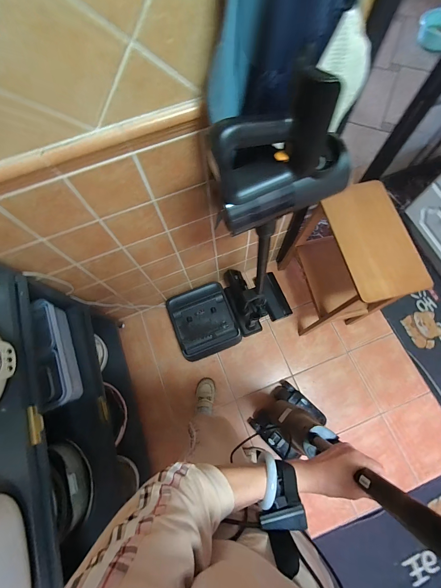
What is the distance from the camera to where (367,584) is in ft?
3.36

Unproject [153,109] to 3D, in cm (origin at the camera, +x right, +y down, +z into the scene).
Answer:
(-12.4, -34.4, 47.6)

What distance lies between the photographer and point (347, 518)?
1.04 meters

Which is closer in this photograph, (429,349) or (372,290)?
(372,290)

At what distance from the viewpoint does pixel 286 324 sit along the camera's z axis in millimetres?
1285

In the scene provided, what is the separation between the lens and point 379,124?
168.2 cm

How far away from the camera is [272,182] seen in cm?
42.5

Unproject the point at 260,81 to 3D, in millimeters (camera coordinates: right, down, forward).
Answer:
(61, -327, 394)

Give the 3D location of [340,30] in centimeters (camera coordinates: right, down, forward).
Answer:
(17.4, -38.1, 36.9)

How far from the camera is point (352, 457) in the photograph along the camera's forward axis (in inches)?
15.50

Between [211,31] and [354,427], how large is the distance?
139.5 centimetres

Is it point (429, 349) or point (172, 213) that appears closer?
point (172, 213)

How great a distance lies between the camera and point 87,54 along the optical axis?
1.259 ft

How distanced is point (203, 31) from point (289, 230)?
807 millimetres

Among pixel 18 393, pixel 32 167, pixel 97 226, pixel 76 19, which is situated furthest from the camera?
pixel 97 226

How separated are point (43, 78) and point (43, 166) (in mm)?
141

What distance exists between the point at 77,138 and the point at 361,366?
1.36 m

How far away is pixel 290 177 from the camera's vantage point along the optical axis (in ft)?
1.39

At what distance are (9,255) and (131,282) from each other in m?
0.44

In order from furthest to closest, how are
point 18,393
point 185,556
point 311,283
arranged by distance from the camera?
point 311,283 → point 18,393 → point 185,556

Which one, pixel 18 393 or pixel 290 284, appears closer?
pixel 18 393

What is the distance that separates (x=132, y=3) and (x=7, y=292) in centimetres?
63.2

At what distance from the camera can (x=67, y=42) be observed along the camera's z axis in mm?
365
